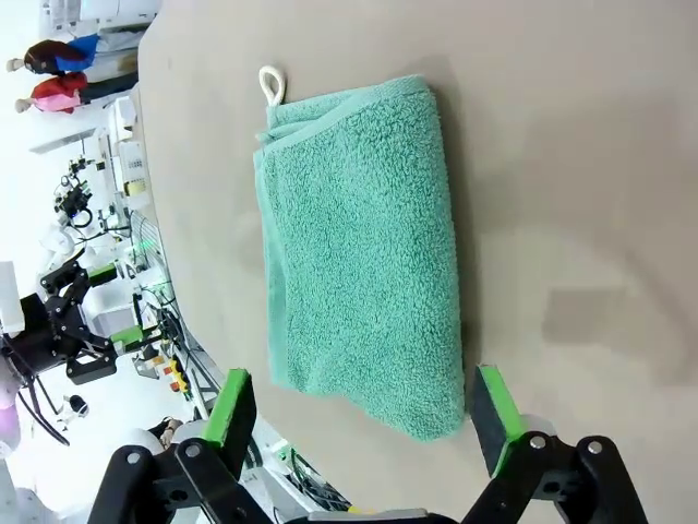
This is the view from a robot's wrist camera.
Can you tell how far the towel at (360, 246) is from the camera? Around 20.6 cm.
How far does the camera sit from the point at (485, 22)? Around 13.3 cm.
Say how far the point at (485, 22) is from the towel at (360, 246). Around 12.5 cm.
